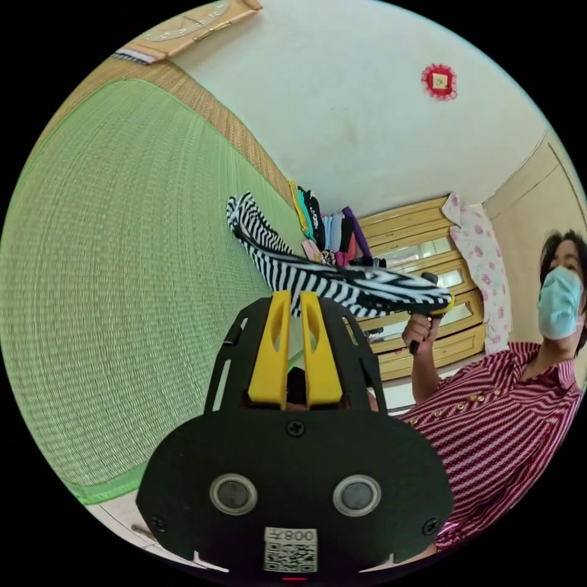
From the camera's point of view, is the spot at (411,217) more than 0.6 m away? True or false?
true

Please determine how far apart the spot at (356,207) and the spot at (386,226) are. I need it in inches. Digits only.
16.5

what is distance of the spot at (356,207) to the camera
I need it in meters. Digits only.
1.396

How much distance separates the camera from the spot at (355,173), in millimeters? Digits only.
945

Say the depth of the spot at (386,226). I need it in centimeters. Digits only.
155.0

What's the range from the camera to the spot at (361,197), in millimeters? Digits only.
1240

